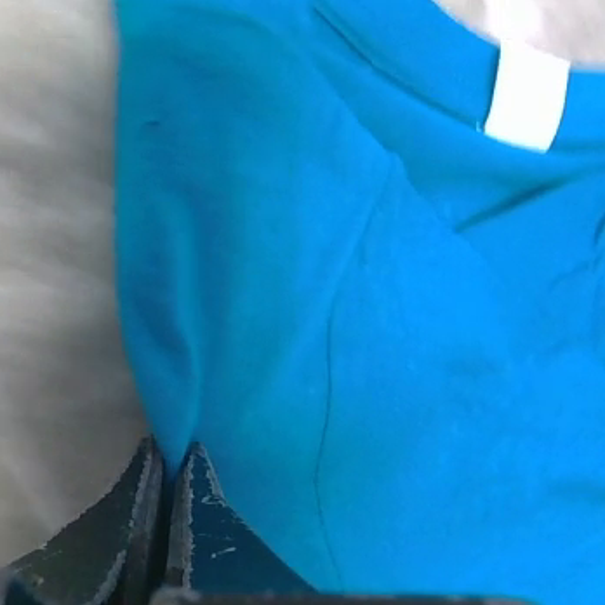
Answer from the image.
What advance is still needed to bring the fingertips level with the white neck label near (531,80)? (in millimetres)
95 millimetres more.

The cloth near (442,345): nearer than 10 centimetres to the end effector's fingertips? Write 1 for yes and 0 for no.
1

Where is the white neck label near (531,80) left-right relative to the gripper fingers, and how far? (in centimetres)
For the white neck label near (531,80): 9.2 centimetres right.

